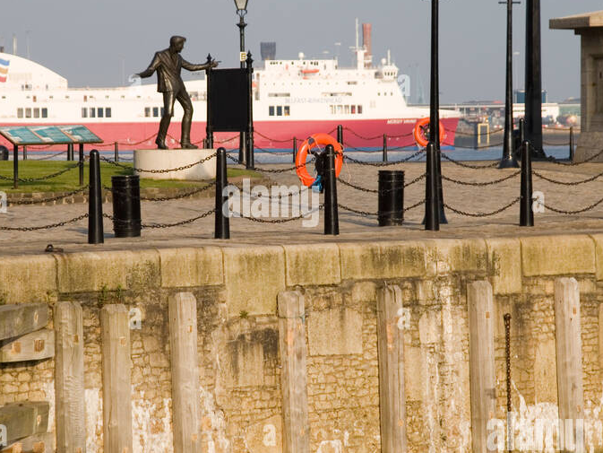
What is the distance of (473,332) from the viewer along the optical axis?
513 inches

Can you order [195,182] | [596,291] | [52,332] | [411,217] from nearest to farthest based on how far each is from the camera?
[52,332], [596,291], [411,217], [195,182]

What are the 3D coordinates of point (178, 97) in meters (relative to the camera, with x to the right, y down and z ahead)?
(-2.02, -2.12, 22.88)

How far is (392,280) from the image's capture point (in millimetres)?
13048

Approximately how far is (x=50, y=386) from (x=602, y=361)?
5.50 m

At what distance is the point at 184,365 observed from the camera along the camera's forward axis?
1201 centimetres

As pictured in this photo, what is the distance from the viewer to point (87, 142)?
2482cm

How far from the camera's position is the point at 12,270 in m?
11.6

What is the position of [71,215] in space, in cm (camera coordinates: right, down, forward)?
(-302, -14, 1819)

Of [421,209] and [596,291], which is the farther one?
[421,209]

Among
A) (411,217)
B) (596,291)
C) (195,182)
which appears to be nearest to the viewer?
(596,291)

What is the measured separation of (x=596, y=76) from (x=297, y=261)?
47.3 feet

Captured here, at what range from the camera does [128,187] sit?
47.9 ft

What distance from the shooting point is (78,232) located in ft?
52.0

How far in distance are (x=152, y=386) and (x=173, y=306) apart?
0.72m

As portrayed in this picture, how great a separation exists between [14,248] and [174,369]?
234 cm

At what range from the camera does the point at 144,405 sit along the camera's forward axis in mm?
12039

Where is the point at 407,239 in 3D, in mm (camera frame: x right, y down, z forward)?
(1068, 136, 14089)

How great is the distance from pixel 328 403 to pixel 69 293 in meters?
2.61

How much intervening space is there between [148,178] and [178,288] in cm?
1100

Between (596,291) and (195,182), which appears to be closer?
(596,291)

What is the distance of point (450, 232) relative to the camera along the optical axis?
50.5 feet

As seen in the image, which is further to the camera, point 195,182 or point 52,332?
point 195,182
